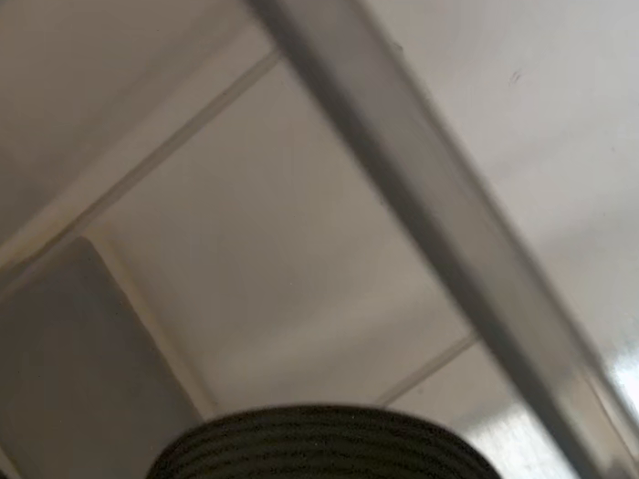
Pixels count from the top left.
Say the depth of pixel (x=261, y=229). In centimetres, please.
Roughly 18.8 centimetres from the viewpoint.
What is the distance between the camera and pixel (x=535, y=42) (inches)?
It's 6.5 inches away.
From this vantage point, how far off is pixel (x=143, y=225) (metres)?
0.193 metres from the camera.
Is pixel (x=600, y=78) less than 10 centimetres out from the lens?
no
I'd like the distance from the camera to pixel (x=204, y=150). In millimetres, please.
185 millimetres.
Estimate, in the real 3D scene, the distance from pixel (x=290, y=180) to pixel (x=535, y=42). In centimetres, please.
Looks like 7.6 centimetres.
